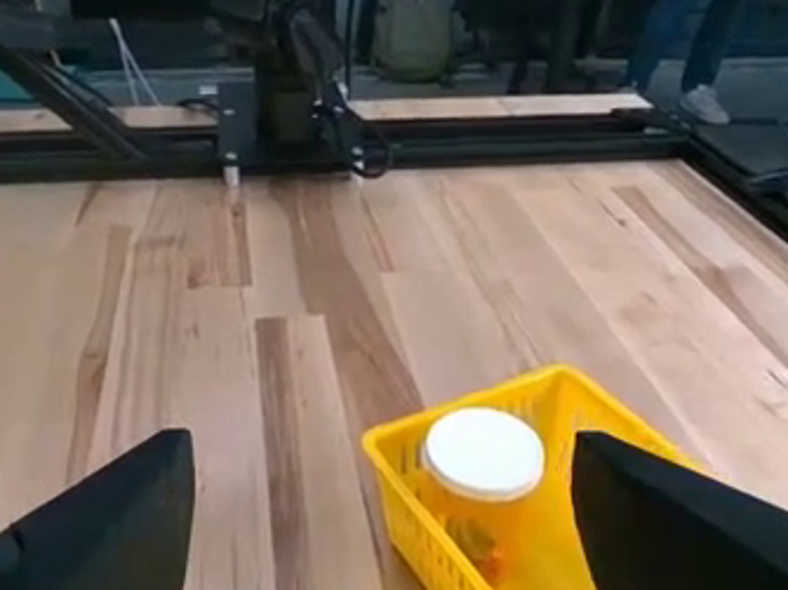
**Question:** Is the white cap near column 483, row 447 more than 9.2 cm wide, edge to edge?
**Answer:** No.

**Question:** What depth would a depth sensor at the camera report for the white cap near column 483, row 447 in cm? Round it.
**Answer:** 29

